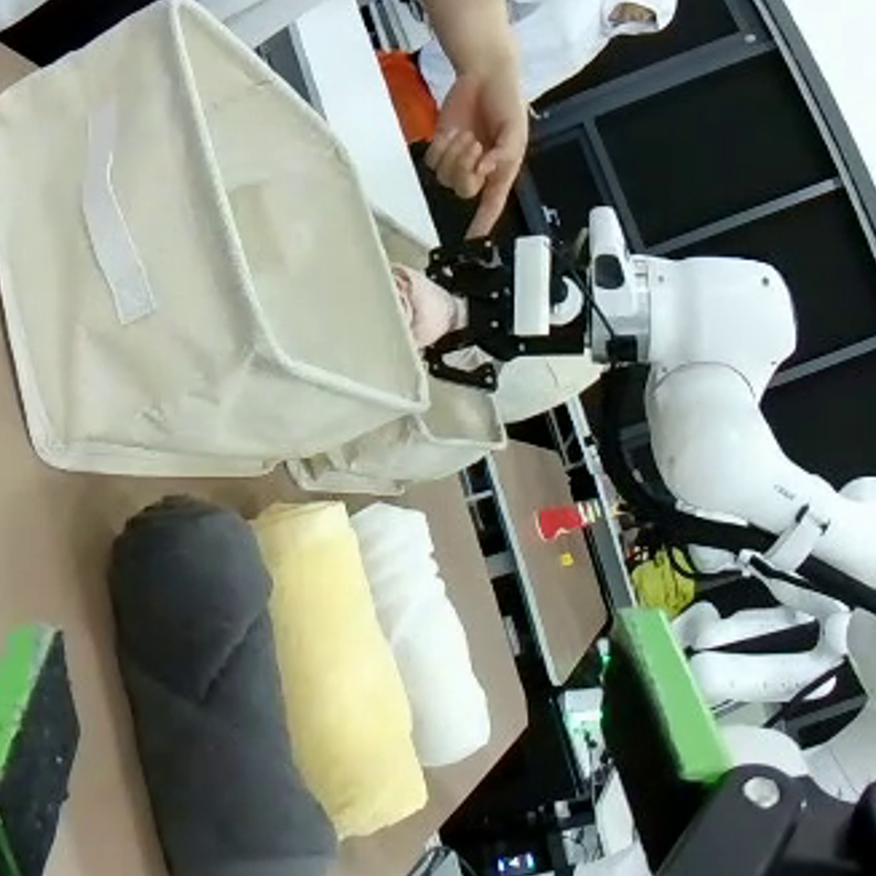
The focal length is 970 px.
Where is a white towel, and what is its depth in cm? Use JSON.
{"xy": [427, 633], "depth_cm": 73.1}
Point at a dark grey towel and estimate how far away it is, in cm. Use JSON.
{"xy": [210, 711], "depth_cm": 42.9}
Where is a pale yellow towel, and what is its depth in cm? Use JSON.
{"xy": [333, 665], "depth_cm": 57.5}
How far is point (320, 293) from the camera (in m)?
0.729
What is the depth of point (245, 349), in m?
0.437
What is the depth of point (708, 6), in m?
3.984
